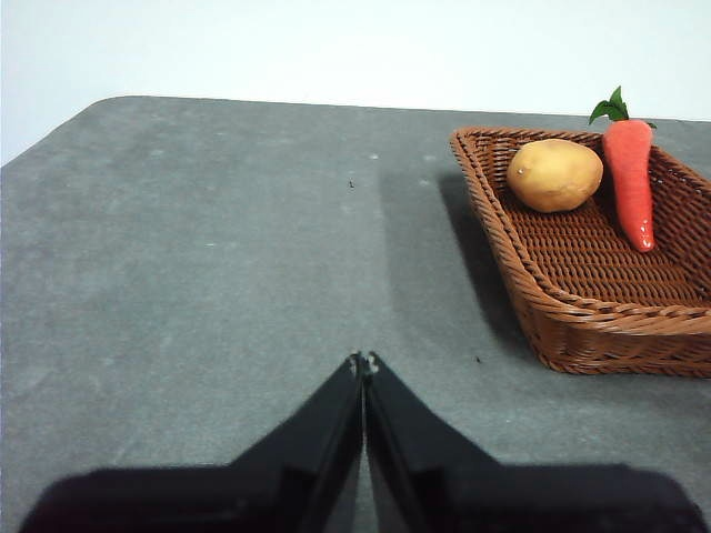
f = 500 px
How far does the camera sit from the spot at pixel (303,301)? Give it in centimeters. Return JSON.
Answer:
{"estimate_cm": 33.7}
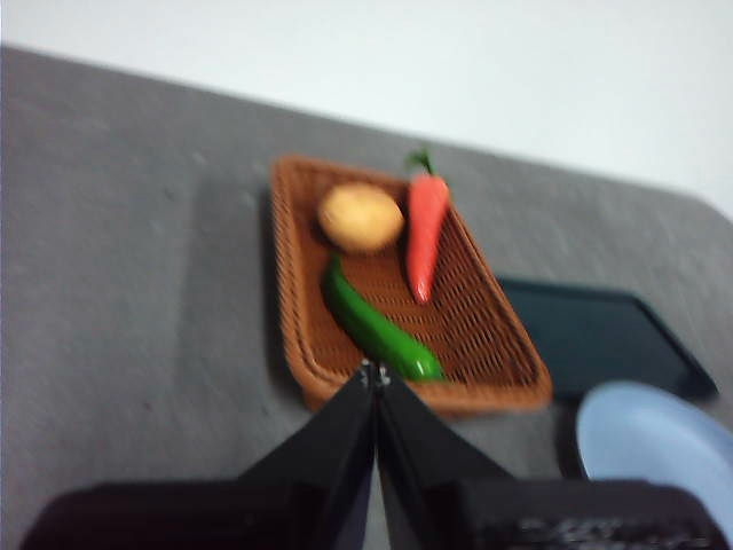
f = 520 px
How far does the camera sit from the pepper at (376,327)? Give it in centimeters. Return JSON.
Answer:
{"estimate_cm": 39.7}
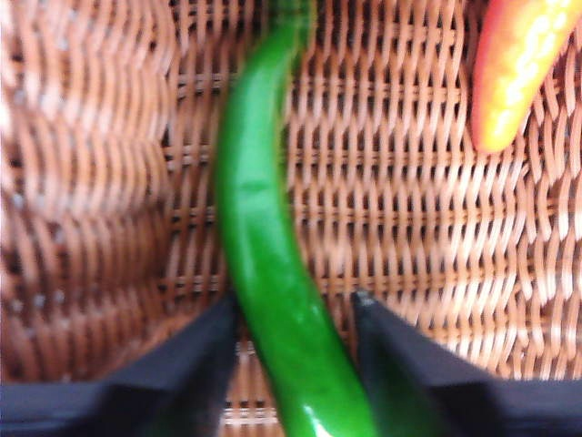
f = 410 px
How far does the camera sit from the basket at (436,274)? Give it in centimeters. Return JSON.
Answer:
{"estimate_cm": 15.2}
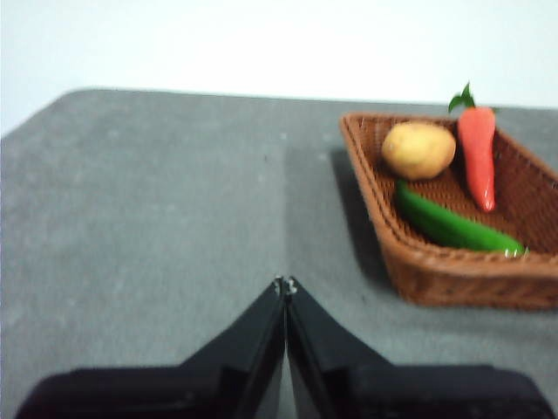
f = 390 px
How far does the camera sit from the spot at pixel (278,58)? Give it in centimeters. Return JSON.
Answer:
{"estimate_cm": 71.9}
